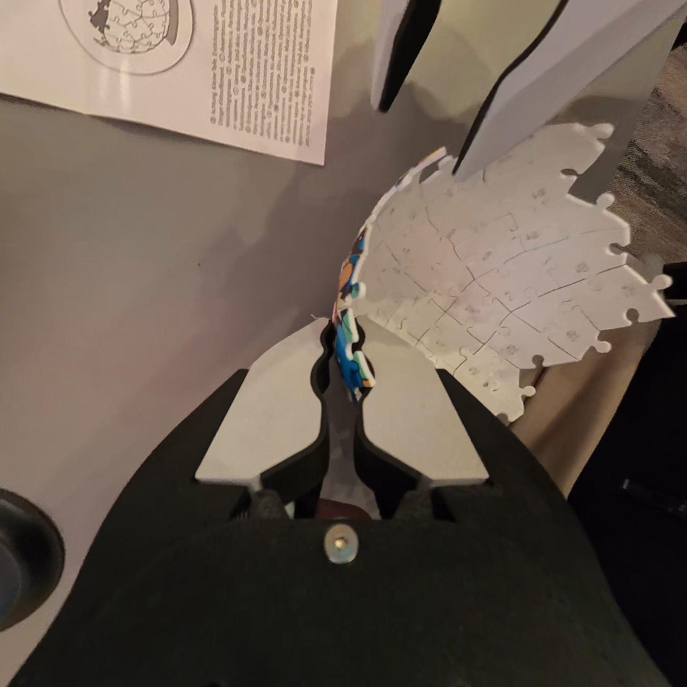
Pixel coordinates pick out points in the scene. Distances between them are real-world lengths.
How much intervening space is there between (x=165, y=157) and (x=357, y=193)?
0.094m

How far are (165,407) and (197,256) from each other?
0.082 meters

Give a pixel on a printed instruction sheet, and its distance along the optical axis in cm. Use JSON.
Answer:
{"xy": [166, 67], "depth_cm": 12.7}

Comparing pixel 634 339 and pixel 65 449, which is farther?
pixel 634 339

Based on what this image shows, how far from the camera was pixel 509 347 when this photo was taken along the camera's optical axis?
0.157m

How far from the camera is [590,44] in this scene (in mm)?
61

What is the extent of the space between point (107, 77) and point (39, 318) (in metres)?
0.111

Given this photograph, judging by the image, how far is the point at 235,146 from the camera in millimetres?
140

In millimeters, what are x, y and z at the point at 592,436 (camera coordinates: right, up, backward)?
(191, -71, -222)

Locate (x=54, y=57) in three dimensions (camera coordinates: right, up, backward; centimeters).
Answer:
(-11.9, 11.8, -11.9)

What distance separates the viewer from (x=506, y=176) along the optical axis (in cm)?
11.8

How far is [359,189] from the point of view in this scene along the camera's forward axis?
158mm

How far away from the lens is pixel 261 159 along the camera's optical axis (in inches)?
5.68

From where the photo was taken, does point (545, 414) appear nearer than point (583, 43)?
No

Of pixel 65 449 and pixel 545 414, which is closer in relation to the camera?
pixel 65 449

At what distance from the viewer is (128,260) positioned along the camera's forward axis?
138 millimetres

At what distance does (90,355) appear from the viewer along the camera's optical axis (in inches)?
5.58

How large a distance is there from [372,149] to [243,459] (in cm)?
16.3
